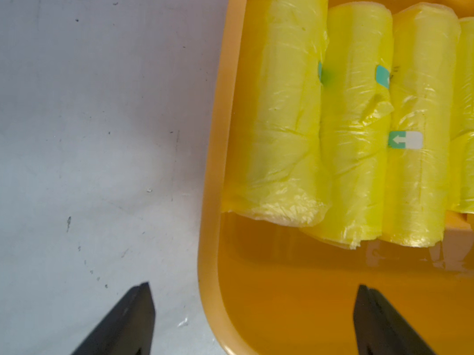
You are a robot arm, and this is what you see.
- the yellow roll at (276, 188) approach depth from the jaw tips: 54mm.
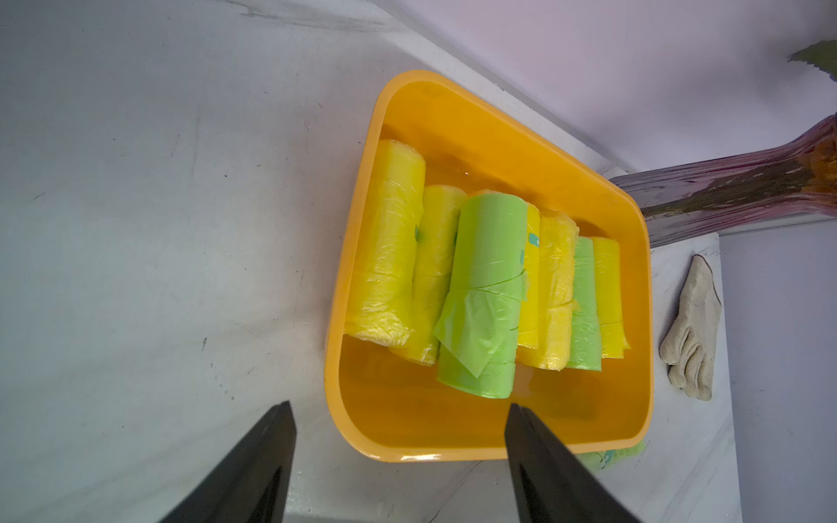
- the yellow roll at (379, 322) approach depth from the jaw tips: 89mm.
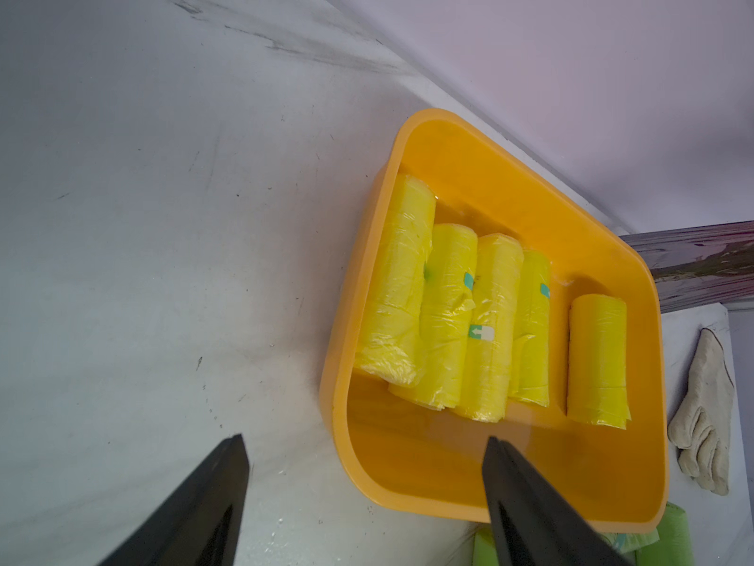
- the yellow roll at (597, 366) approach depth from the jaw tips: 190mm.
